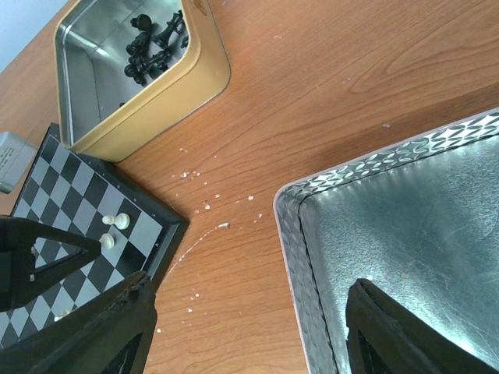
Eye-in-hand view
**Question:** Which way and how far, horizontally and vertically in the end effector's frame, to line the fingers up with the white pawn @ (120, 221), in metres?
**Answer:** left 0.128 metres, down 0.094 metres

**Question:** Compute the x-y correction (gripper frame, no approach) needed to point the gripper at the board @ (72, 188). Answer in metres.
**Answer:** left 0.215 metres, down 0.097 metres

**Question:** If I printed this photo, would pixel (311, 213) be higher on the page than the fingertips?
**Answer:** yes

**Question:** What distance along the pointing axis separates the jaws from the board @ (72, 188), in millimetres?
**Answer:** 244 millimetres

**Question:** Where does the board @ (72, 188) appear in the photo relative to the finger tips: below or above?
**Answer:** above

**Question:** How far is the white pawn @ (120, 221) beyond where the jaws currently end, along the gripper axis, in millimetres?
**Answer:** 172 millimetres

